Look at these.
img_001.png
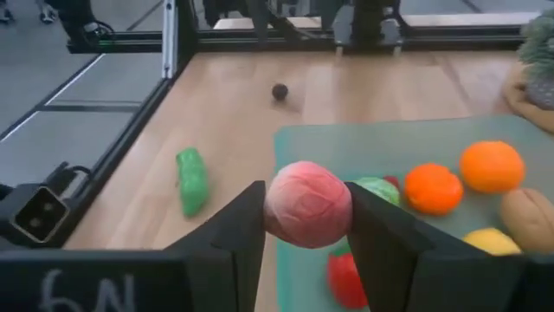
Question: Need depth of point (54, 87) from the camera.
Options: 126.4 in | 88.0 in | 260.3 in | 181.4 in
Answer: 88.0 in

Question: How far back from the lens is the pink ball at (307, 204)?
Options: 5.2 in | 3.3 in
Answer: 3.3 in

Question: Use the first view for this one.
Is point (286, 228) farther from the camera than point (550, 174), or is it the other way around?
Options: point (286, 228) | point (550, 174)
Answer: point (550, 174)

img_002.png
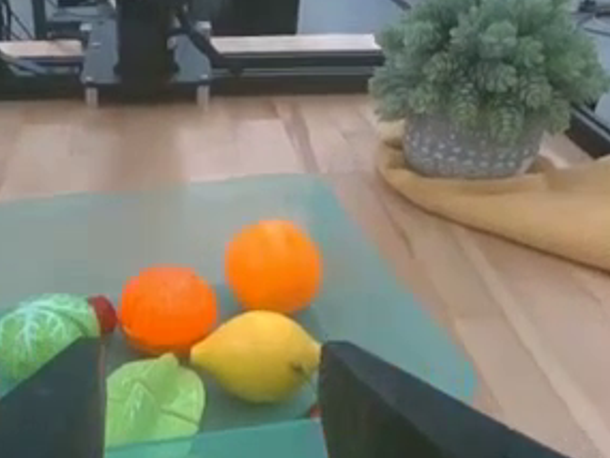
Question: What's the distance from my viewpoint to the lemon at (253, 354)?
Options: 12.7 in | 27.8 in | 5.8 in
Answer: 12.7 in

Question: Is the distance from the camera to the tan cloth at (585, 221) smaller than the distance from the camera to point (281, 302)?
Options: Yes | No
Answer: No

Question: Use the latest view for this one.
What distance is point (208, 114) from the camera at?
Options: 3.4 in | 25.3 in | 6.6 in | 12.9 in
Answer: 25.3 in

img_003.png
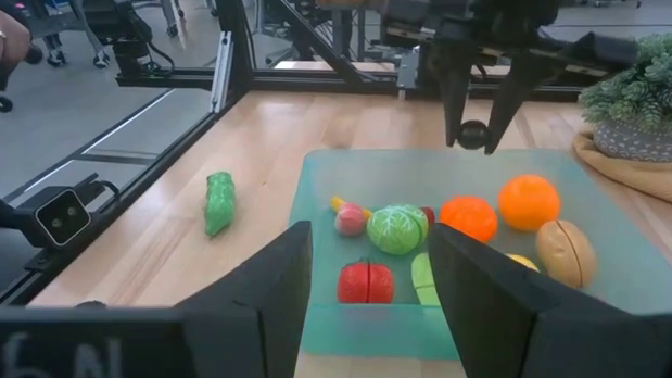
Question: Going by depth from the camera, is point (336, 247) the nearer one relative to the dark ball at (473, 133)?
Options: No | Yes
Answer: No

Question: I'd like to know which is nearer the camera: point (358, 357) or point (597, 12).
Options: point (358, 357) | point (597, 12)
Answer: point (358, 357)

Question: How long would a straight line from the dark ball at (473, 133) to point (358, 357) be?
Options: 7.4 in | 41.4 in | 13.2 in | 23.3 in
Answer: 7.4 in

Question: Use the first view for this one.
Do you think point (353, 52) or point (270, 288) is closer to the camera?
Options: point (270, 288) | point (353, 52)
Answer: point (270, 288)

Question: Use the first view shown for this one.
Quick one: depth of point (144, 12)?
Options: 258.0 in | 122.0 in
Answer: 122.0 in

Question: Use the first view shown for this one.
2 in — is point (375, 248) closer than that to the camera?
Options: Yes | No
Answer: No

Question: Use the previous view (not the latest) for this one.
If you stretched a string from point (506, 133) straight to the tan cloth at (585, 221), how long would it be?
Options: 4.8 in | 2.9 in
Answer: 2.9 in

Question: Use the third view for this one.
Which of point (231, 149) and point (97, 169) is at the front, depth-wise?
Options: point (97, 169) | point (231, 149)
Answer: point (231, 149)

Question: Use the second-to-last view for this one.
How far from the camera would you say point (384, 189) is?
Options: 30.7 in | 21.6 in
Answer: 21.6 in

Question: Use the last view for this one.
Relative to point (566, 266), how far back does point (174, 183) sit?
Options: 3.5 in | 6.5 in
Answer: 6.5 in

